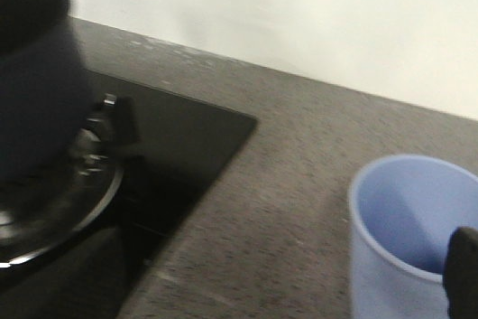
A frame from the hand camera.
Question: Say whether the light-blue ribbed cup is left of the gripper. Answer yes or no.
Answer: No.

